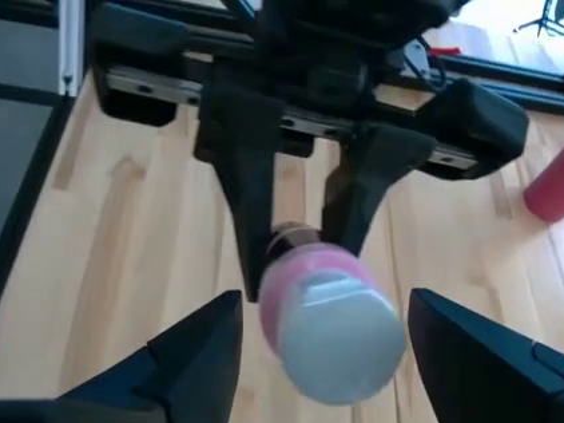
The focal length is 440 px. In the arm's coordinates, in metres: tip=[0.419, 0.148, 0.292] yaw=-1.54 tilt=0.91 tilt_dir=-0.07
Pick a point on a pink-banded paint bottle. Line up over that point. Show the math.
Pink-banded paint bottle: at (330, 323)
Going straight down, the gripper lands at: (336, 311)
Offset right in the picture ≈ -0.004 m
Offset up in the picture ≈ -0.008 m
Picture right, in the arm's axes = (cos(yaw), sin(yaw)) = (cos(-1.54), sin(-1.54)) = (0.031, -1.000)
Picture up, in the arm's axes = (-sin(yaw), cos(yaw)) = (1.000, 0.031)
Move = offset right · picture right + offset up · picture up = -0.004 · (0.031, -1.000) + (-0.008) · (1.000, 0.031) = (-0.008, 0.004) m
New position = tip + move = (0.419, 0.148) + (-0.008, 0.004) = (0.411, 0.152) m
Distance to move = √((-0.008)² + 0.004²) = 0.009 m
Lined up before moving (within 0.02 m)? 0.009 < 0.02, so yes
